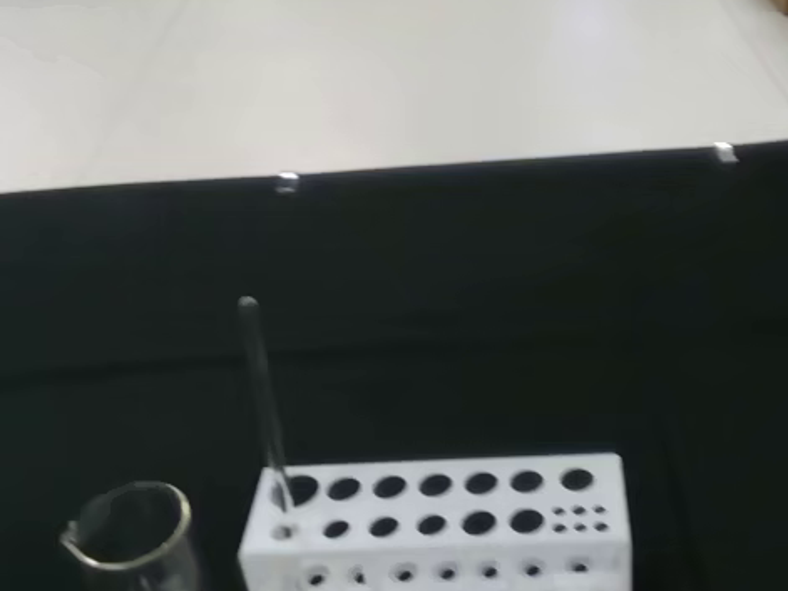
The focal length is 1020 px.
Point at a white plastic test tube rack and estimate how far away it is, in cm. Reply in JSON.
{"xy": [444, 568], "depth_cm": 64.7}
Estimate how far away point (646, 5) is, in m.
3.774
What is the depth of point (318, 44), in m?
3.543
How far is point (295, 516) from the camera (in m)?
0.618
